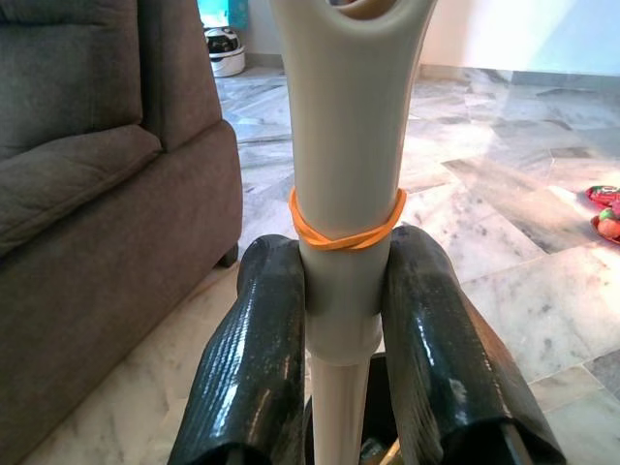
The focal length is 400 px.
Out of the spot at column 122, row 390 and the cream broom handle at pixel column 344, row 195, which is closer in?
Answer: the cream broom handle at pixel column 344, row 195
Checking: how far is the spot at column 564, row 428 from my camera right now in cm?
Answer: 79.3 centimetres
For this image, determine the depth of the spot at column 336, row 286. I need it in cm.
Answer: 8.5 centimetres
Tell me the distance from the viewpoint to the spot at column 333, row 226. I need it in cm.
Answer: 7.5 centimetres
